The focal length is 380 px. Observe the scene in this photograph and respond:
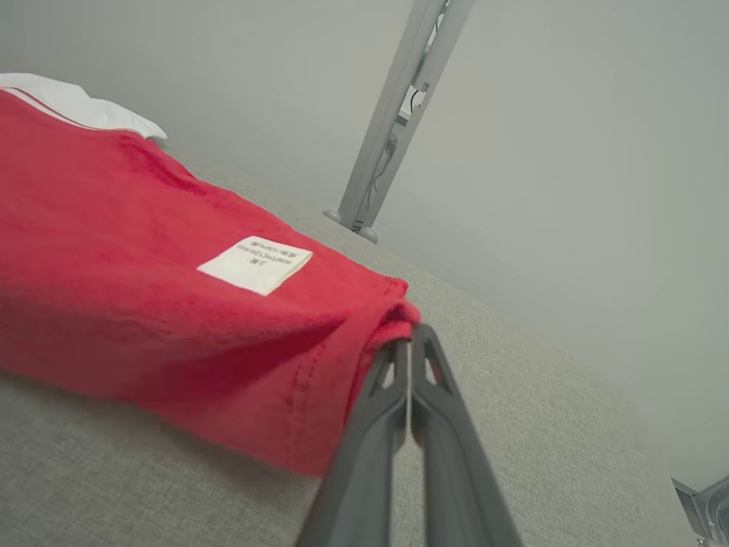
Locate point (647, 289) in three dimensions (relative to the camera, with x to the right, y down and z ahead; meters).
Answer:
(0.461, 0.024, 0.565)

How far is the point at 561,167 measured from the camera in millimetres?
547

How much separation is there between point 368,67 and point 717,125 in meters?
0.489

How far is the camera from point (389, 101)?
23.66 inches

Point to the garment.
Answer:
(106, 257)

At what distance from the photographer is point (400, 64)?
57.4 cm

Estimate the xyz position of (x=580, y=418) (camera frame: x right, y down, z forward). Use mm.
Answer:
(185, 124, 296)

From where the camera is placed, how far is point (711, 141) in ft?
1.522

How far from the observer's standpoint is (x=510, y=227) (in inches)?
23.98

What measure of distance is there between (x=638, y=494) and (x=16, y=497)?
365mm

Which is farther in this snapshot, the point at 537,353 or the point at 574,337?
the point at 574,337

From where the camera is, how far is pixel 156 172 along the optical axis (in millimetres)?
317

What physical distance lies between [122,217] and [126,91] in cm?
61.5

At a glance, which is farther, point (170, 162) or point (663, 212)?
point (663, 212)

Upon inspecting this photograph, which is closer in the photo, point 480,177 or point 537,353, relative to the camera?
point 537,353

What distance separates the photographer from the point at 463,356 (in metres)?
0.294

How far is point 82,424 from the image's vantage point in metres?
0.160

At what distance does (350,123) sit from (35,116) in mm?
411
